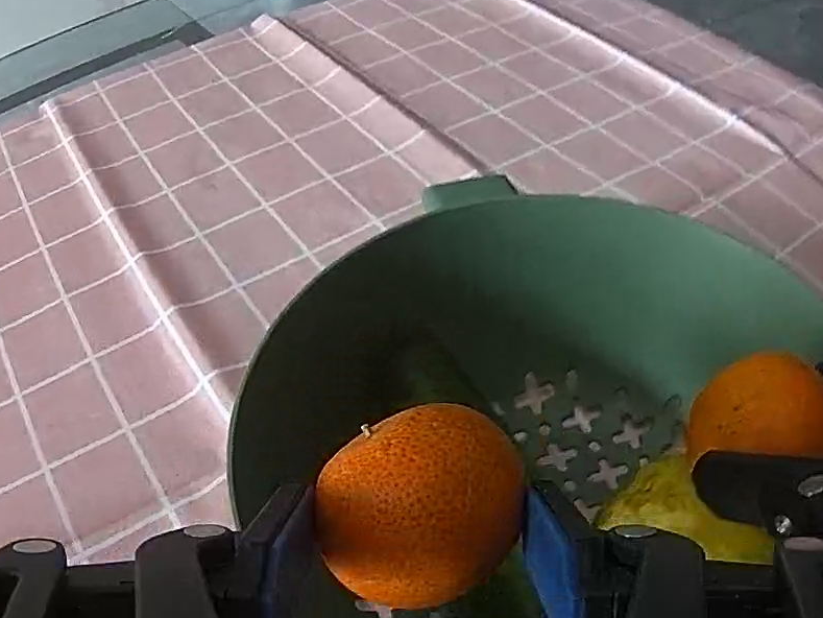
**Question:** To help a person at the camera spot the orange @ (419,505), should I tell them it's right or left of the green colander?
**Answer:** left

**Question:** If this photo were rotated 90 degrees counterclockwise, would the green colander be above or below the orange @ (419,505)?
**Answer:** above

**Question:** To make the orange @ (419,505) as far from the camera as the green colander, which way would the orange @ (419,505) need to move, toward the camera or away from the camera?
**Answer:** away from the camera

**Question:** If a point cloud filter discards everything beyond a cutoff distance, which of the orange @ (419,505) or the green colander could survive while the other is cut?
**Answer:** the orange

